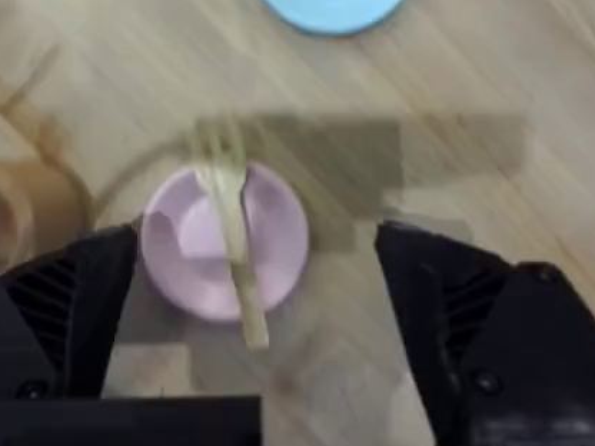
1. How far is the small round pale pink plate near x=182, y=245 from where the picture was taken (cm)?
25.2 centimetres
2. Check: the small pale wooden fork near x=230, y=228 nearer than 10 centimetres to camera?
Nope
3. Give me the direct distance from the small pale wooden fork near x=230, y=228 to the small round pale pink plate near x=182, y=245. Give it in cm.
2.8 centimetres
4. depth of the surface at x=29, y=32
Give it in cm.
23.8 centimetres
